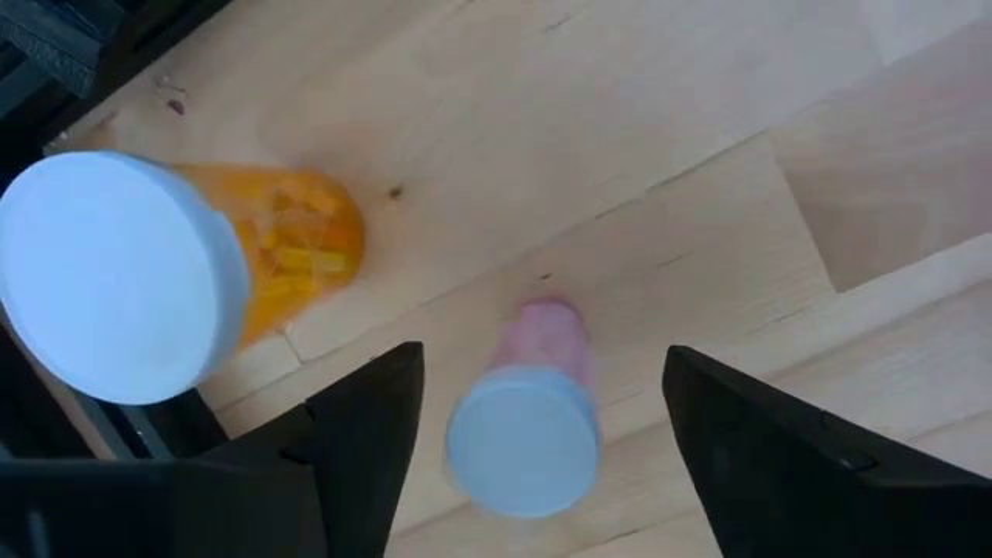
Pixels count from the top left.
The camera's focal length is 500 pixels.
<question>How far must the fingertips go to be at the white cap at [171, 272], in mm?</question>
<answer>~73 mm</answer>
